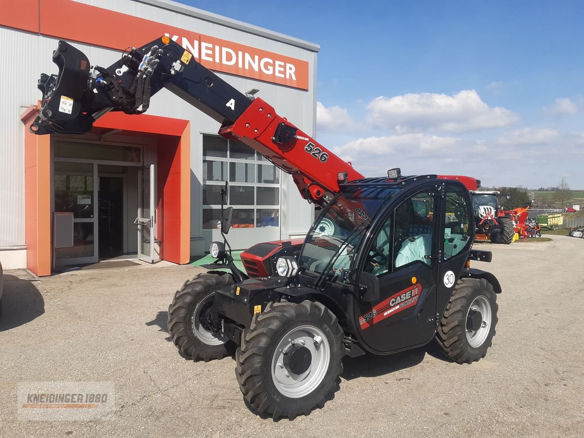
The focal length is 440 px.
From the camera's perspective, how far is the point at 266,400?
136 inches

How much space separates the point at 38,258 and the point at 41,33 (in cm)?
521

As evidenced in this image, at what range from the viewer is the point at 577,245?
2031cm

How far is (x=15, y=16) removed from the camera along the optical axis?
31.9 ft

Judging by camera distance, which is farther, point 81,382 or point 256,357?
point 81,382

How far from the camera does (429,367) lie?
4.78 metres

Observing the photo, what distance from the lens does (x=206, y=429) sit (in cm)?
342

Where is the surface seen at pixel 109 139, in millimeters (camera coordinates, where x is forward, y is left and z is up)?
(11305, 4691, 2048)

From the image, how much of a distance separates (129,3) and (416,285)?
34.5ft

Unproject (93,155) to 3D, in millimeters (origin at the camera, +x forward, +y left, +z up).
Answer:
(11266, 5099, 1616)

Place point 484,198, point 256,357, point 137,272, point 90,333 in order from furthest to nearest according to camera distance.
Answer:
1. point 484,198
2. point 137,272
3. point 90,333
4. point 256,357

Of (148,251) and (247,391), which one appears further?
(148,251)

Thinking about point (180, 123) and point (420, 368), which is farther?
point (180, 123)

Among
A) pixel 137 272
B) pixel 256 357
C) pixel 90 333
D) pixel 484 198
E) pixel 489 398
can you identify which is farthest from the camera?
pixel 484 198

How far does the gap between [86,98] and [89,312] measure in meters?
3.93

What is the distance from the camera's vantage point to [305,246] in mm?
4781

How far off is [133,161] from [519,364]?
1027 centimetres

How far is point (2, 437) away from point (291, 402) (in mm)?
2167

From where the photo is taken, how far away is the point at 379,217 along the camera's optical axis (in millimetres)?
4125

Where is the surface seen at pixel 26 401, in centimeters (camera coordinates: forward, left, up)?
(383, 232, -159)

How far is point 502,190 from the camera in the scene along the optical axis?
43.3m

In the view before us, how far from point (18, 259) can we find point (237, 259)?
16.5 ft

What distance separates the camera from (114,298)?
24.8 feet
